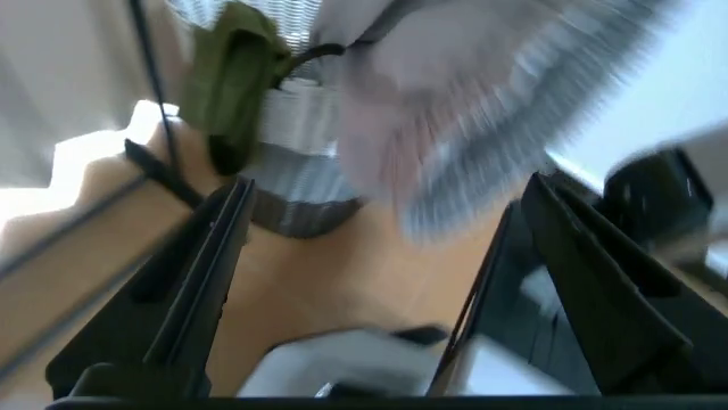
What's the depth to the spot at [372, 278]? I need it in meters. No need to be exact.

0.89 metres

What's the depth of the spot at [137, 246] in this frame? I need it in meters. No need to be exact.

0.79 metres

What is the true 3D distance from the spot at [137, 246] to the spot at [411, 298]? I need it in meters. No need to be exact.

0.62 metres

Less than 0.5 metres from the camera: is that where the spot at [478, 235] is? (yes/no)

no

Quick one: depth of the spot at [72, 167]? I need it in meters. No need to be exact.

0.83 metres

